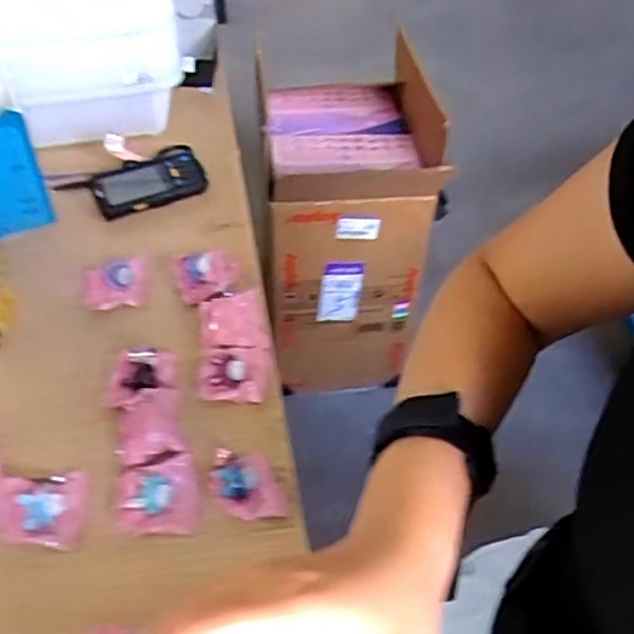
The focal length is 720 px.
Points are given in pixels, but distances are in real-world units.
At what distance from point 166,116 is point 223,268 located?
34.2 centimetres

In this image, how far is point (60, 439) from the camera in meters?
0.74

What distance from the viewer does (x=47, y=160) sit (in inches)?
41.44

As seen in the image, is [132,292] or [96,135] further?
[96,135]

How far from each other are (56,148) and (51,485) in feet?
1.88

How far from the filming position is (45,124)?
1.04 metres

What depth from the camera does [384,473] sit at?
345 millimetres

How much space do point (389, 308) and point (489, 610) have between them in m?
1.05

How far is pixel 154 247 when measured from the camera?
3.171 feet

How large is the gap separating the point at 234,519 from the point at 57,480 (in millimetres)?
175

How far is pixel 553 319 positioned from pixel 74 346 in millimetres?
569

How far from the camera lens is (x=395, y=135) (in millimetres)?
1422

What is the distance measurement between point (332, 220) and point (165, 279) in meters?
0.49

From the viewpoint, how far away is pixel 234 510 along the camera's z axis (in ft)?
2.18

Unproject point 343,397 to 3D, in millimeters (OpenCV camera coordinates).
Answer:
(62, 185, 1684)

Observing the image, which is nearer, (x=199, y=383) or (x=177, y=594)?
(x=177, y=594)

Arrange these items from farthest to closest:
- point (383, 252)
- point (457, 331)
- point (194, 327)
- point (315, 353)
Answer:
1. point (315, 353)
2. point (383, 252)
3. point (194, 327)
4. point (457, 331)

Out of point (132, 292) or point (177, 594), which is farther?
point (132, 292)

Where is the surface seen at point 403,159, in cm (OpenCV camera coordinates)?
(16.6, -30.5, 139.0)

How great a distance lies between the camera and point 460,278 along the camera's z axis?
0.42 metres

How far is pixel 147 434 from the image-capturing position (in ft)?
2.34

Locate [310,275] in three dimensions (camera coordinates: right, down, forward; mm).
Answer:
(-12, -80, 1403)

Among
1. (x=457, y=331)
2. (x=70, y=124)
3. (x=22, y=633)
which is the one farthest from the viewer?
(x=70, y=124)
